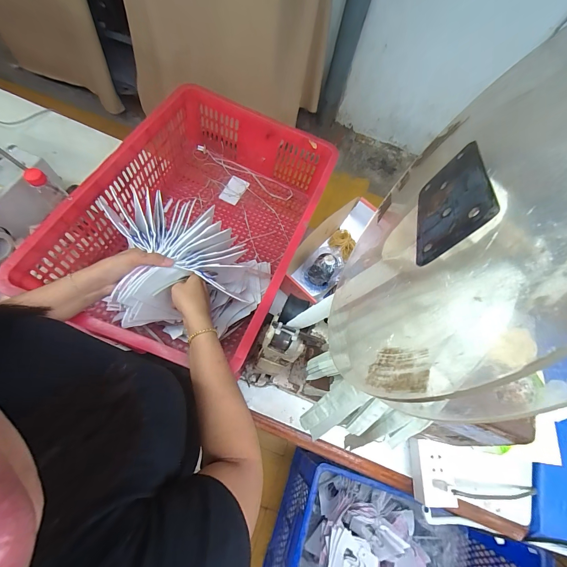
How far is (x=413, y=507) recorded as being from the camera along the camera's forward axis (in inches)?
47.58

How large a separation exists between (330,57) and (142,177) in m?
1.613

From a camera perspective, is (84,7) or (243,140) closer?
(243,140)

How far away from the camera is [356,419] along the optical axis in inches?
8.76

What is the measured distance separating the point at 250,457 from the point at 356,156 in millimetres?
1963

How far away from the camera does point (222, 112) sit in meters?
0.710

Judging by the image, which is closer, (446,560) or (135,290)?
(135,290)

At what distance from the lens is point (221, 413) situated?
0.367 metres

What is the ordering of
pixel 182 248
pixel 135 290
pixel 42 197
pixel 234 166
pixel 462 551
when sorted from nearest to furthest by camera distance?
pixel 135 290, pixel 182 248, pixel 42 197, pixel 234 166, pixel 462 551

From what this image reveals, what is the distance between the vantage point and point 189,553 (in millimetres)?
186

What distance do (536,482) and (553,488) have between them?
0.039m

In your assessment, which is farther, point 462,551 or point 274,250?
point 462,551

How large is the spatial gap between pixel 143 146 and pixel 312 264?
45.5cm

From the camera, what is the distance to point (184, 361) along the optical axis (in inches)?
17.34

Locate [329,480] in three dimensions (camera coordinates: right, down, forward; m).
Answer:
(0.194, 0.819, 1.194)

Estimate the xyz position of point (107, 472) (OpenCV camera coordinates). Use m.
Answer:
(-0.113, 0.121, 0.184)

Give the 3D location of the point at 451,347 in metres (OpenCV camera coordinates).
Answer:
(0.103, 0.039, 0.177)

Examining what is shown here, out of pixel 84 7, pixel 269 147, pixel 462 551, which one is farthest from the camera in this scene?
pixel 84 7

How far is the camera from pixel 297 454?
1.212 metres

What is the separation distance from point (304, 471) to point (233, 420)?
0.917 m

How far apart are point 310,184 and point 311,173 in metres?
0.039

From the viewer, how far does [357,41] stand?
153.8cm

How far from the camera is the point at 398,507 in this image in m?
1.176
